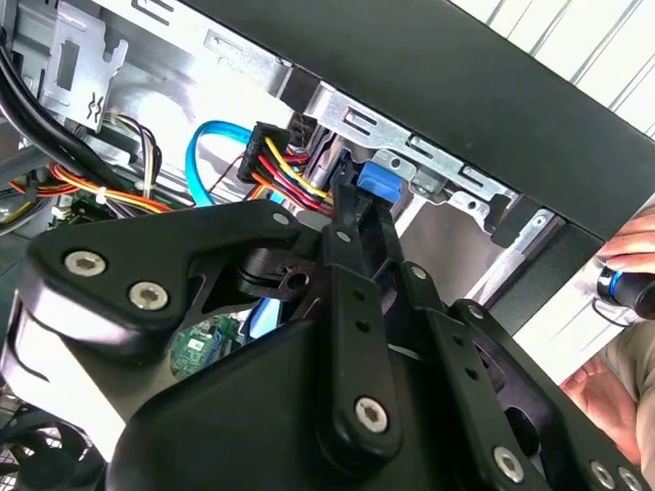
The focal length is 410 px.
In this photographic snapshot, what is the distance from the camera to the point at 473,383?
0.08 meters

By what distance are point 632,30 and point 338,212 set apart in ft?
0.94

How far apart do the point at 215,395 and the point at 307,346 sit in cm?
2.3

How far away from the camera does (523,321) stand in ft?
0.55

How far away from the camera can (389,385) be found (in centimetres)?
7.3

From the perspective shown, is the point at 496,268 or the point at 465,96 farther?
the point at 496,268

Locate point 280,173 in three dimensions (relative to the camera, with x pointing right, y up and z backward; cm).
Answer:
(-1.8, 2.7, -15.8)

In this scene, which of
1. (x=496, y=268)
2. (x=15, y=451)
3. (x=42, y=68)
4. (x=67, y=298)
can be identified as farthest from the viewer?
(x=15, y=451)

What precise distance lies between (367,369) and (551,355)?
41.8 centimetres

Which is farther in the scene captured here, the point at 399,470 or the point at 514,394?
the point at 514,394

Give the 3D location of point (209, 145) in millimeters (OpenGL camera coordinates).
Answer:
(-88, 73, -303)

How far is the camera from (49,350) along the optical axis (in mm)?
69

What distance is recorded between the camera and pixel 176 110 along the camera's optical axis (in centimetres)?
29.1

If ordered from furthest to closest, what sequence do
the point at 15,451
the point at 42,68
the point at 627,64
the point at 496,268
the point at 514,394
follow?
the point at 15,451
the point at 627,64
the point at 42,68
the point at 496,268
the point at 514,394

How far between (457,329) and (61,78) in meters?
0.25

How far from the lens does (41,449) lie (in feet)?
1.08

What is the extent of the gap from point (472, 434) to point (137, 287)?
64 millimetres

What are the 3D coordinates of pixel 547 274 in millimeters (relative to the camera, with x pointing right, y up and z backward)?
(86, -12, -156)

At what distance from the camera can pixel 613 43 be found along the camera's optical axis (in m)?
0.28

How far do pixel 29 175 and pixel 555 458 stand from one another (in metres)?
0.31

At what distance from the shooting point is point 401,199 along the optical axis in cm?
16.6

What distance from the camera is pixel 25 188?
0.26 metres

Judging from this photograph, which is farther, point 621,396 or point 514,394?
point 621,396
